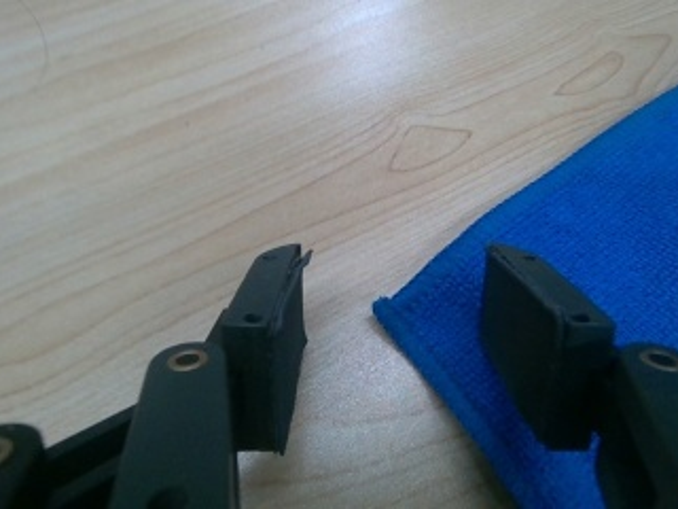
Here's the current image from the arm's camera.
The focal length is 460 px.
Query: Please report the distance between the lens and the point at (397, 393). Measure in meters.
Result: approx. 0.108 meters
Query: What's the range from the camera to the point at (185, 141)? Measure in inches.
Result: approx. 5.6 inches
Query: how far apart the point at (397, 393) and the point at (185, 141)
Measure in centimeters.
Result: approx. 9.8 centimeters
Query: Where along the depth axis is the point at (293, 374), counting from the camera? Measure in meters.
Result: approx. 0.085 meters
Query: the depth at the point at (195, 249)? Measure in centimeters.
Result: approx. 12.5 centimeters
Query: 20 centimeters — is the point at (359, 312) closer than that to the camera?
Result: yep
